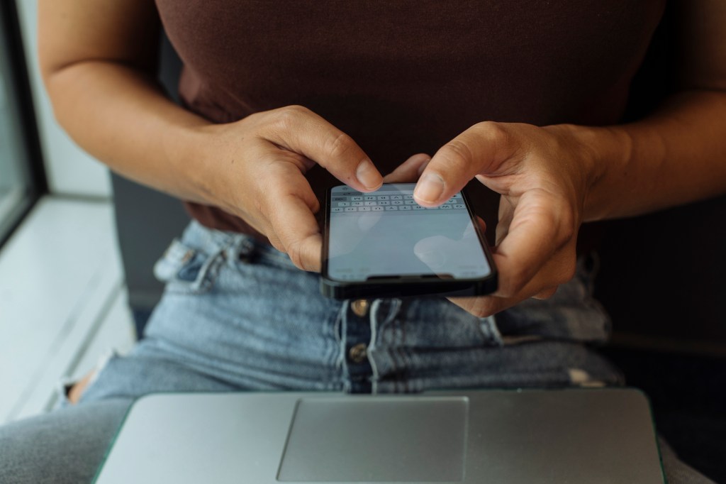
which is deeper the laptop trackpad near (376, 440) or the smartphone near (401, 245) the laptop trackpad
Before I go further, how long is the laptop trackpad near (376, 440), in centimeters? 9.3 centimeters
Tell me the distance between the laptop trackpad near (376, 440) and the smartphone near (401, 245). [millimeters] 131 millimeters
